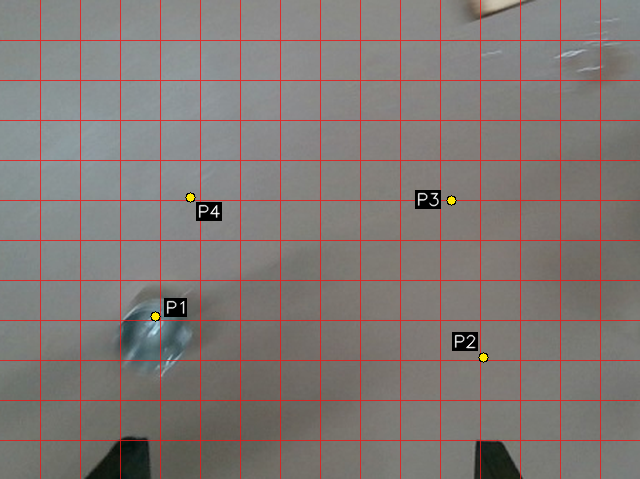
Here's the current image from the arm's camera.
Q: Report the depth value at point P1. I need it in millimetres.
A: 499 millimetres
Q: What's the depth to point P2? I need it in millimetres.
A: 600 millimetres
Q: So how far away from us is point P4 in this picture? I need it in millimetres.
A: 505 millimetres
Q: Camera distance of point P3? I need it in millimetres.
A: 575 millimetres
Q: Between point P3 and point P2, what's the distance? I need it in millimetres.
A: 179 millimetres
